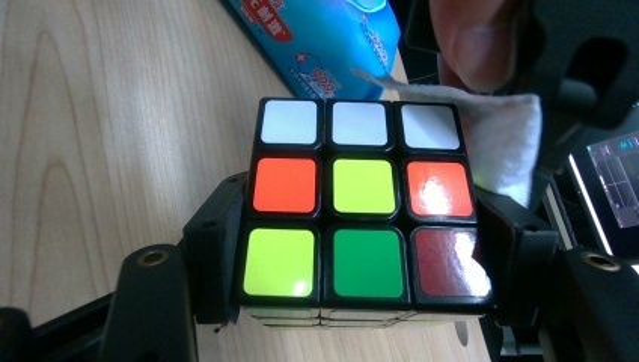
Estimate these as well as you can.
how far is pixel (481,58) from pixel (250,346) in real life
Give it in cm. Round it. Pixel (250,346) and pixel (481,58) are 15 centimeters apart.
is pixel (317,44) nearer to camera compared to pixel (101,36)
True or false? false
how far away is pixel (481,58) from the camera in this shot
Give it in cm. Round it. The camera sees pixel (481,58) at a depth of 7 centimeters.
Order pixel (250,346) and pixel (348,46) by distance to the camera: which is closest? Of pixel (250,346) and pixel (348,46), the one in front from the camera's view is pixel (250,346).
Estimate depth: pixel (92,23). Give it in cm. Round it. As far as I can tell, pixel (92,23) is 14 centimeters from the camera.
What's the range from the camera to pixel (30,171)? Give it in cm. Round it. Relative to the camera, pixel (30,171) sits at a depth of 10 centimeters.
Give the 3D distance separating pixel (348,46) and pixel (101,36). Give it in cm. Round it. The straight-line distance between pixel (348,46) and pixel (101,36) is 13 centimeters.
